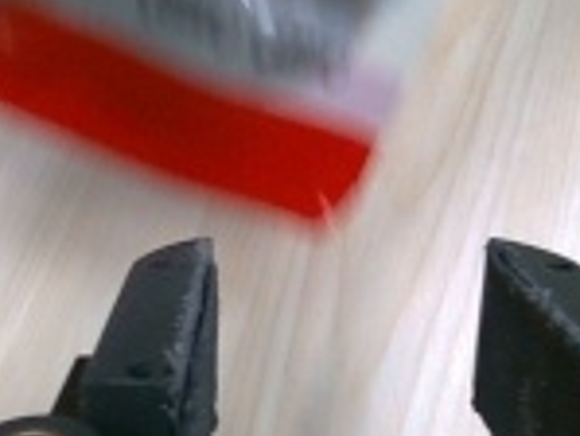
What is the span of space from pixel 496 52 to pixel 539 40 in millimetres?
12

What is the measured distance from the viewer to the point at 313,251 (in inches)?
6.74

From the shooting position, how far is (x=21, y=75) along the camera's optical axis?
126 mm

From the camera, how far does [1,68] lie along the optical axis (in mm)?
125

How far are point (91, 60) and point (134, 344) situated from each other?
2.30 inches

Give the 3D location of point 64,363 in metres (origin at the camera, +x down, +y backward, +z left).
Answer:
(0.027, -0.153, 0.041)

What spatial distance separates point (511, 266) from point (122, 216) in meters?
0.09

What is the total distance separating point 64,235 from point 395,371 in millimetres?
69

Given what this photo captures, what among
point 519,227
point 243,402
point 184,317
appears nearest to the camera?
point 184,317

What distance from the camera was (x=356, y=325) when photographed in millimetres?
165

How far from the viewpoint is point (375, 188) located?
18.0 cm

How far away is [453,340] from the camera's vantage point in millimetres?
167

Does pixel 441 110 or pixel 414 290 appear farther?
pixel 441 110

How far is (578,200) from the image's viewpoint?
0.19 meters

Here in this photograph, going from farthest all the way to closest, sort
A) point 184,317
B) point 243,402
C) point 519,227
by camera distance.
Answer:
point 519,227
point 243,402
point 184,317

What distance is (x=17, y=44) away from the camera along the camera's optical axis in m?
0.12

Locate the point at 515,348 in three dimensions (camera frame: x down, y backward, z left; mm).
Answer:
(15, -94, -25)

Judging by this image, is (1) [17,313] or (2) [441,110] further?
(2) [441,110]

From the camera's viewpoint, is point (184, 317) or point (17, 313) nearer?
point (184, 317)

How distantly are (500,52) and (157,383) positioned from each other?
153 mm

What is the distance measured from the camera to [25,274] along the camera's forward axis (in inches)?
6.28

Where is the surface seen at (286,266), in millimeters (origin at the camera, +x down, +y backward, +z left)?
(10, -169, 1)

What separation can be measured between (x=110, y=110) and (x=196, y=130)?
0.01 meters
